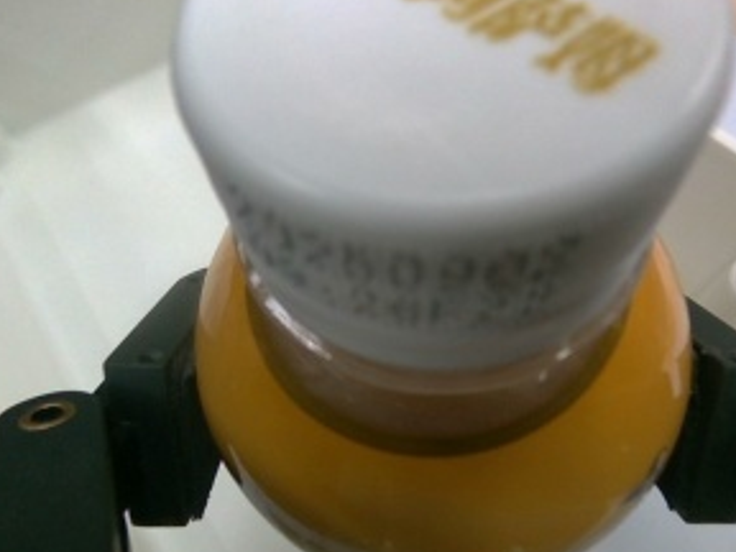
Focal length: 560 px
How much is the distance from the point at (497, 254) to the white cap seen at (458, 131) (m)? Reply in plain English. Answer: Measured point to point, the point at (497, 254) and the white cap seen at (458, 131) are 0.009 meters apart.
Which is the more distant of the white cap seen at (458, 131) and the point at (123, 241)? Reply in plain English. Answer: For the white cap seen at (458, 131) versus the point at (123, 241), the deeper object is the point at (123, 241).
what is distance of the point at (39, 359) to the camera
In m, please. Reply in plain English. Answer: In this image, the depth of the point at (39, 359) is roughly 0.216 meters.
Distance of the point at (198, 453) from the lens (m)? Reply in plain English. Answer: Along the camera's viewing axis, the point at (198, 453) is 0.081 meters out.
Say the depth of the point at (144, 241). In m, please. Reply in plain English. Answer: The point at (144, 241) appears at a camera distance of 0.247 meters.
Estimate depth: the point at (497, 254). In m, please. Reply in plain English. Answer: The camera is separated from the point at (497, 254) by 0.041 meters.
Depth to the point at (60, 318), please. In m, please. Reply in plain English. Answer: Relative to the camera, the point at (60, 318) sits at a depth of 0.230 meters.
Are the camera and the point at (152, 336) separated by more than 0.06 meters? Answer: Yes.
